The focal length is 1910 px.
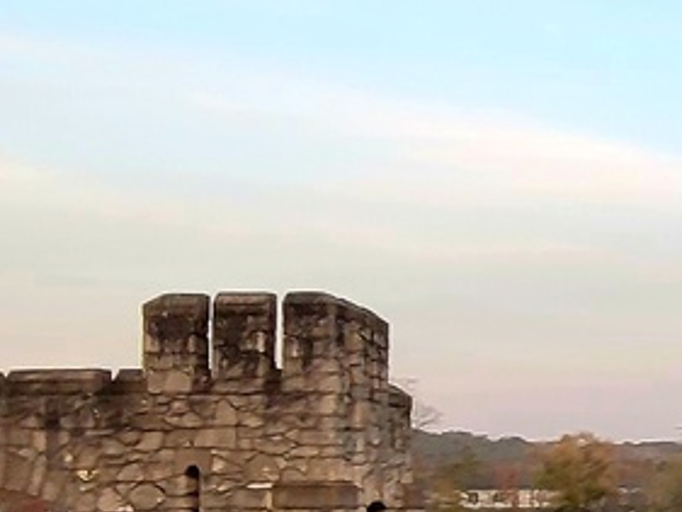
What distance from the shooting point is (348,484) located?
807 inches

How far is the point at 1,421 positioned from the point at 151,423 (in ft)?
5.14

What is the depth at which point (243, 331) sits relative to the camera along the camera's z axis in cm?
2086

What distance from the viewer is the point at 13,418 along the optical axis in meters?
21.0

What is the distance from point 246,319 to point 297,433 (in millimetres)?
1349

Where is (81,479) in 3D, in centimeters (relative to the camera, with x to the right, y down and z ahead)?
(-270, 237, 2092)

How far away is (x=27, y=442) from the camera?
21010 millimetres

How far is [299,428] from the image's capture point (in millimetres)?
20608

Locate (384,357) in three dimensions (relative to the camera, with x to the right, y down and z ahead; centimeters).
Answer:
(52, 121, 2283)

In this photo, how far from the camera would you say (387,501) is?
2256 cm

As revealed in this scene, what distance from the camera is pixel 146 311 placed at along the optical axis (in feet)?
69.4

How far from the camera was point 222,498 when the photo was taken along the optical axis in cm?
2070

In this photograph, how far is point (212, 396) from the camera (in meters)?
20.8

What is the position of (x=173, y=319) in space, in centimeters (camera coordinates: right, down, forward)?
(-175, 68, 2097)
